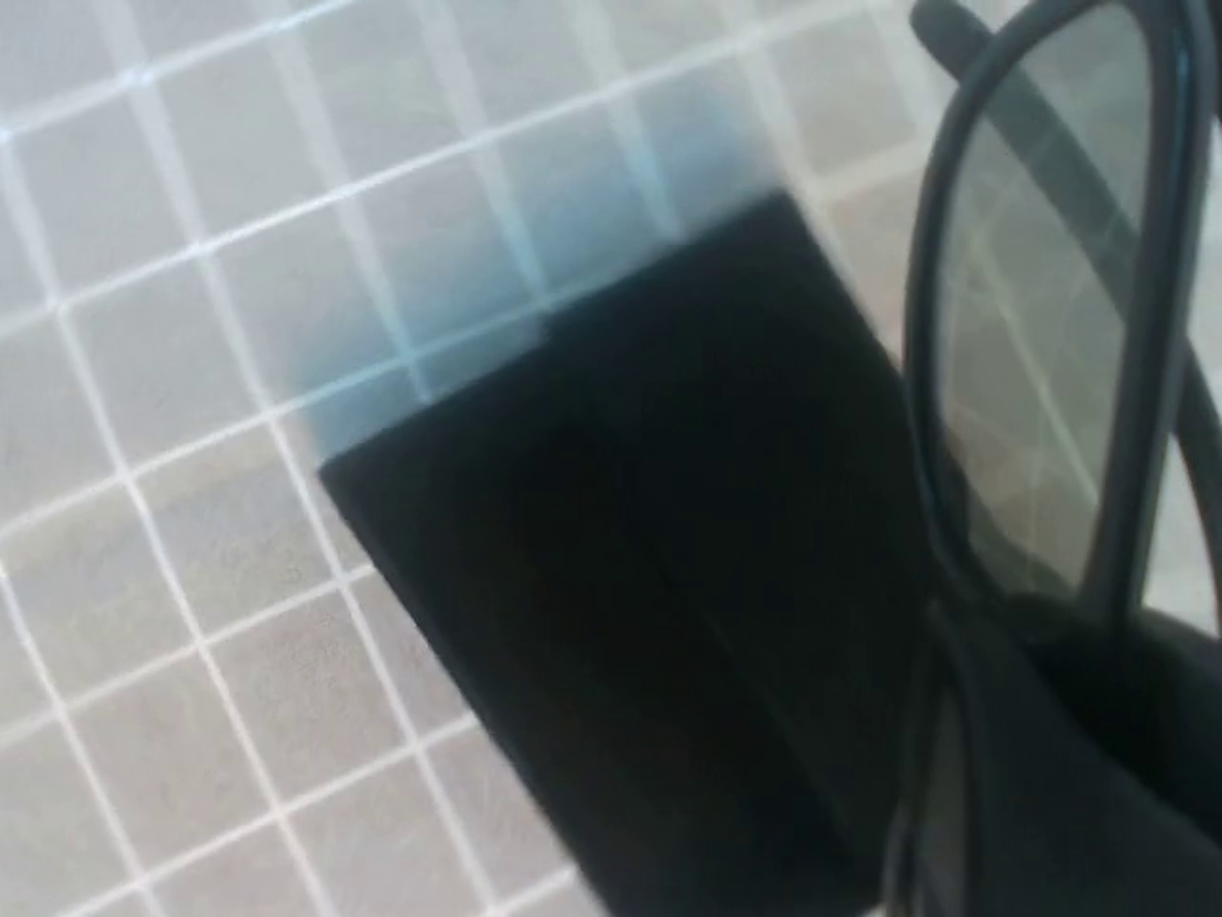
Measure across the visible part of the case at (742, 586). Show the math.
Actual size ≈ 13.2 cm
Opposite edges: (500, 748), (913, 473)
Size in the image = √((913 - 500)² + (748 - 473)²) = 496 px
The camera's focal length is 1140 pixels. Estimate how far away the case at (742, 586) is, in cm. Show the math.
Depth = focal length · actual size / size in the image = 1140 · 13.2 / 496 = 30.3 cm
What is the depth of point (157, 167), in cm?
31.3
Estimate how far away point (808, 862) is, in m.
0.30
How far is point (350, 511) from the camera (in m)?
0.31
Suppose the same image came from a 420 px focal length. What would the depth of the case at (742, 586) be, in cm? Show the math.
Depth = focal length · actual size / size in the image = 420 · 13.2 / 496 = 11.2 cm
